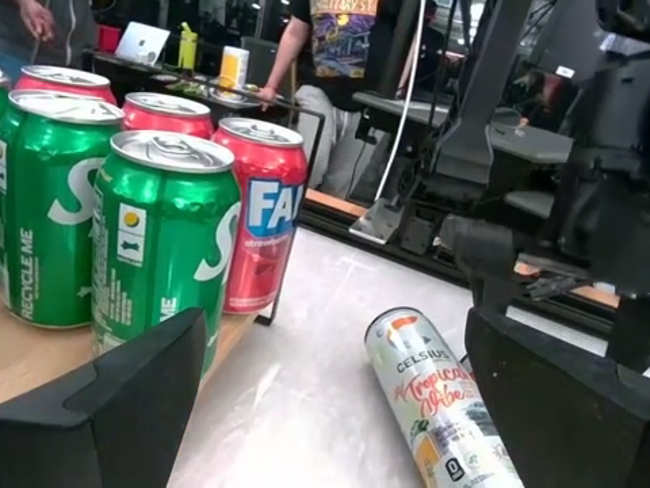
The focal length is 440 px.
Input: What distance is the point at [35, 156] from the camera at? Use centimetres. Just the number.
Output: 19.1
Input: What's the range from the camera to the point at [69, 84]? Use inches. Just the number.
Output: 10.6
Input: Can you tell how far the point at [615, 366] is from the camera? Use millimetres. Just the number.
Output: 75
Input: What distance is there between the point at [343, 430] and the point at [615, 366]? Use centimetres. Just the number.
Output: 24.9
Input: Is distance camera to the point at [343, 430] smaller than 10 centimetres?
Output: No
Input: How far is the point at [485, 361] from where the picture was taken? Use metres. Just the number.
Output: 0.099
